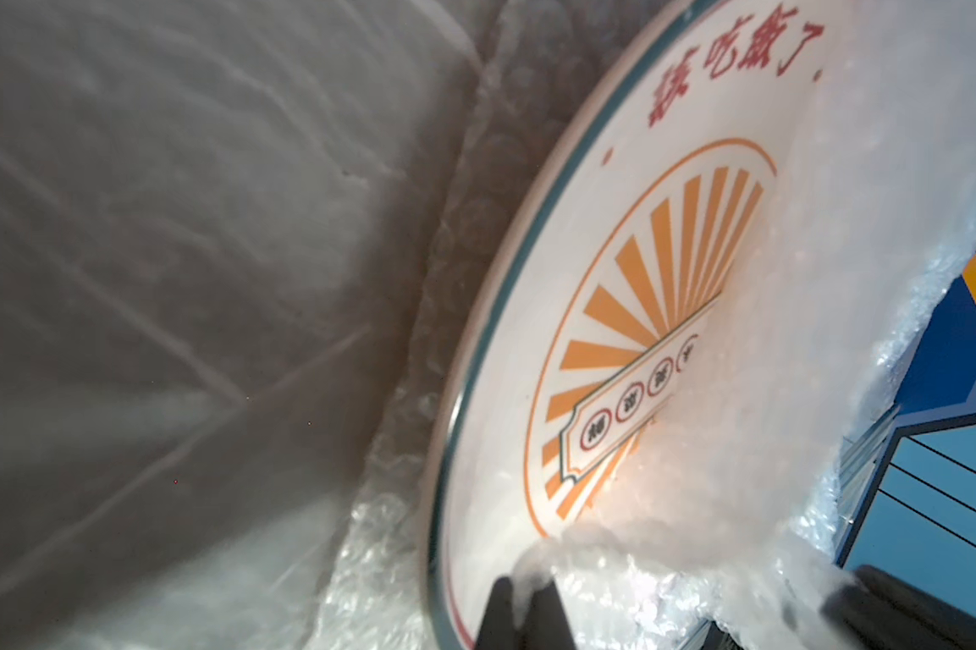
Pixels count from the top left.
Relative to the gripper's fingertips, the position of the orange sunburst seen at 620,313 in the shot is higher.
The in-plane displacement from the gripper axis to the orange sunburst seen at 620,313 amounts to 0.021m to the right and 0.023m up.
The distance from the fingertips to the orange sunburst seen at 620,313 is 0.061m.
